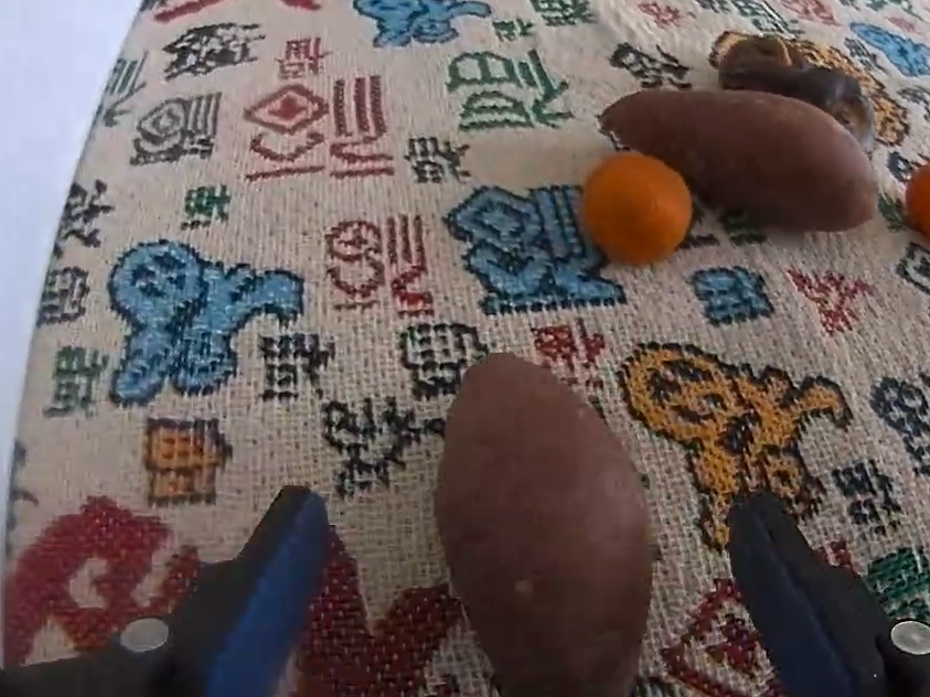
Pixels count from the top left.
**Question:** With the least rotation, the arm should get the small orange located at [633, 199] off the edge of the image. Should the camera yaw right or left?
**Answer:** left

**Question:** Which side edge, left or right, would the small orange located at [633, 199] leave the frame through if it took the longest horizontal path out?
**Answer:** left

